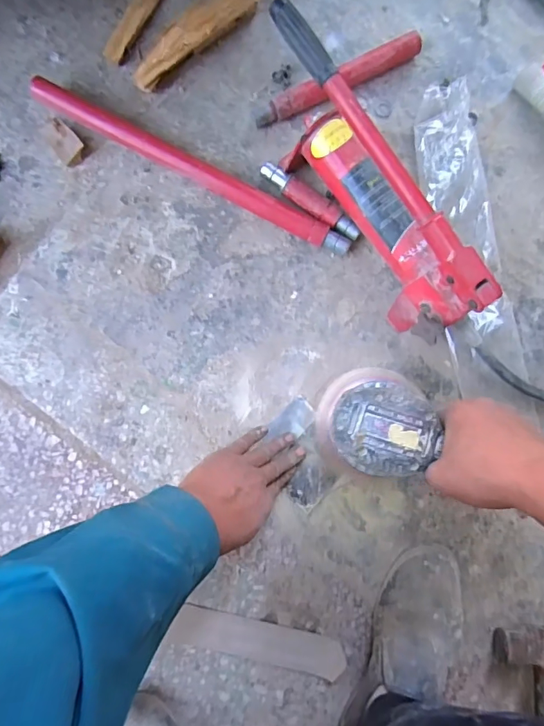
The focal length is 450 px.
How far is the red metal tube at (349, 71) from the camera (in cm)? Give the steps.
Edge pixels: (256, 119), (421, 41)
Actual size ≈ 24.3 cm
Size in the image = sqrt((421 - 256)^2 + (119 - 41)^2) = 183 px
Distance from the camera = focal length * actual size / size in the image = 450 * 24.3 / 183 = 59.8 cm
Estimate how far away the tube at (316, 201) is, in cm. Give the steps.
Edge pixels: (261, 166), (360, 233)
Actual size ≈ 15.6 cm
Size in the image = sqrt((360 - 261)^2 + (233 - 166)^2) = 120 px
Distance from the camera = focal length * actual size / size in the image = 450 * 15.6 / 120 = 58.5 cm
